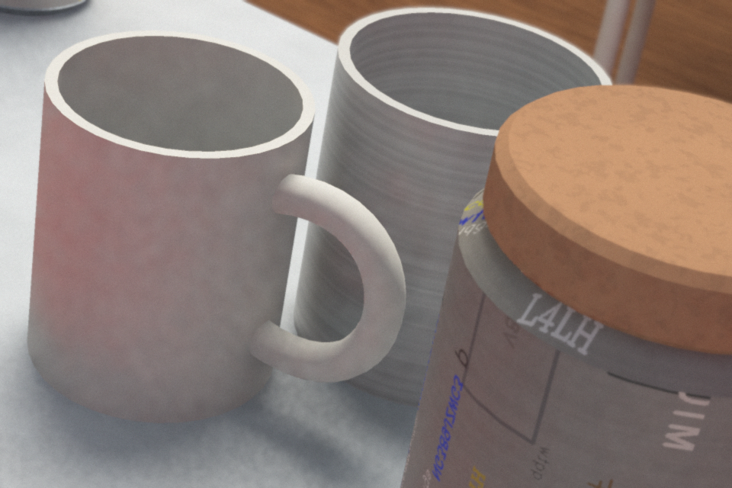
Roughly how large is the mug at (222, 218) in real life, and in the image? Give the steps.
Physical size ≈ 9.6 cm
Edge pixels: (210, 416), (234, 43)
Size in the image = √((234 − 210)² + (416 − 43)²) = 374 px
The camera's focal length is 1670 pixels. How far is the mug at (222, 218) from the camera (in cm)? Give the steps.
Distance = focal length × physical size ÷ size in the image = 1670 × 9.6 ÷ 374 = 42.9 cm
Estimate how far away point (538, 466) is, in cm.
28.7
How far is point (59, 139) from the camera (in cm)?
39.2
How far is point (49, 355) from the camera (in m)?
0.422
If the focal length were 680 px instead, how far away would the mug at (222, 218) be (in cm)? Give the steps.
Distance = focal length × physical size ÷ size in the image = 680 × 9.6 ÷ 374 = 17.5 cm
